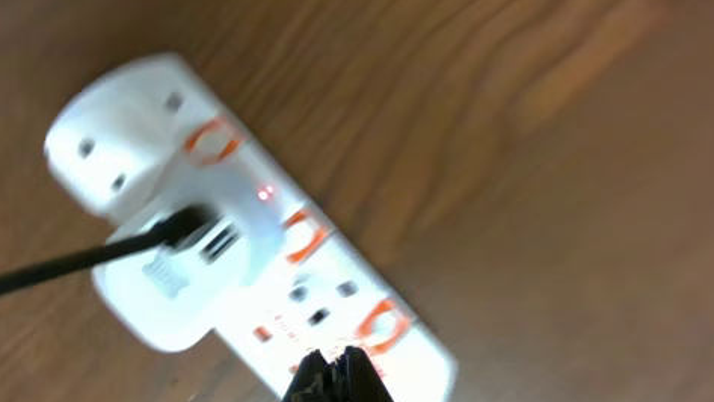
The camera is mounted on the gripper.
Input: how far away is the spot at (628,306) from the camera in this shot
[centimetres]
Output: 25.2
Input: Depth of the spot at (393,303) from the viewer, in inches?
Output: 8.8
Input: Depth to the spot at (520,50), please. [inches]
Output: 10.0
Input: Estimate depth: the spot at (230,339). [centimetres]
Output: 20.5
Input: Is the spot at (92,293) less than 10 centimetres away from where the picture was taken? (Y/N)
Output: N
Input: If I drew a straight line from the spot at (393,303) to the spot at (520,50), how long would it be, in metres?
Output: 0.141
